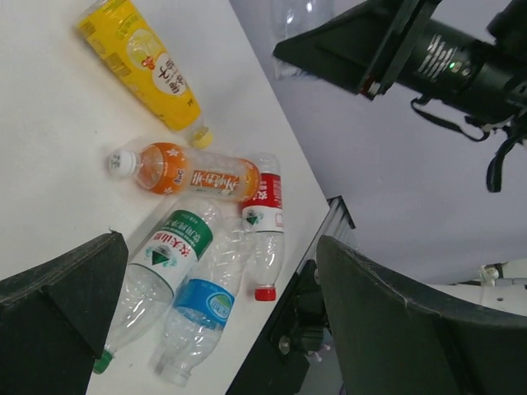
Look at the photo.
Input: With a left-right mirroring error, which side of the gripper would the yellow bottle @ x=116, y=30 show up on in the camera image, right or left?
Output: right
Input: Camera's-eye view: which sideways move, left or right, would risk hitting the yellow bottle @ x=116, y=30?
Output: left
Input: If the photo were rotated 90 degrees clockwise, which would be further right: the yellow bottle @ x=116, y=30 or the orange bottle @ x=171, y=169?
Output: the yellow bottle
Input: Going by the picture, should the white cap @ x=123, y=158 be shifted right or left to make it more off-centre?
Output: left
